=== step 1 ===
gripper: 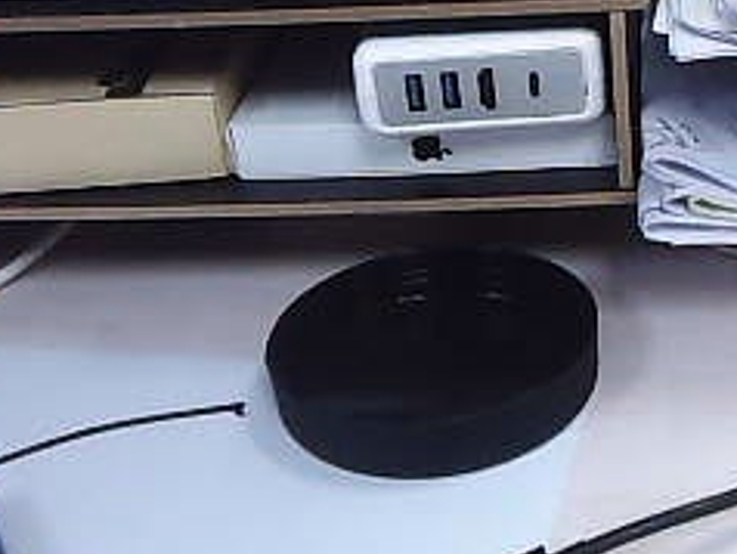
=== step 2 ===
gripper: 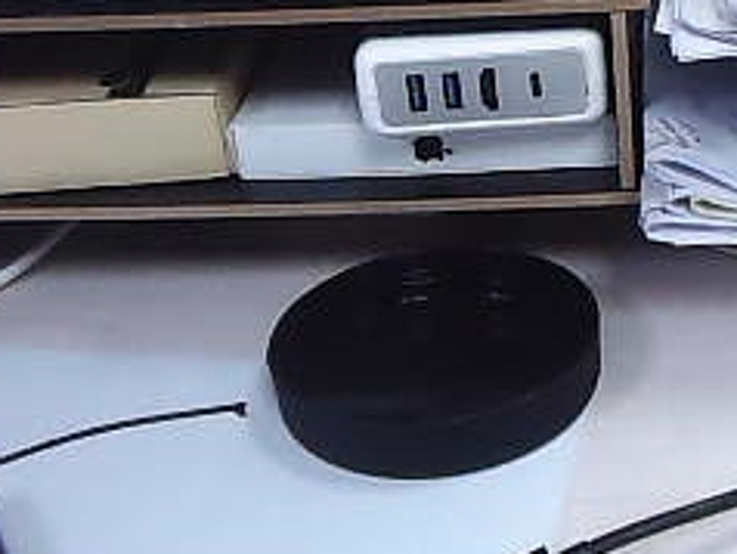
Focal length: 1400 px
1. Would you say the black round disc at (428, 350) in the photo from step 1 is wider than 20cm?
no
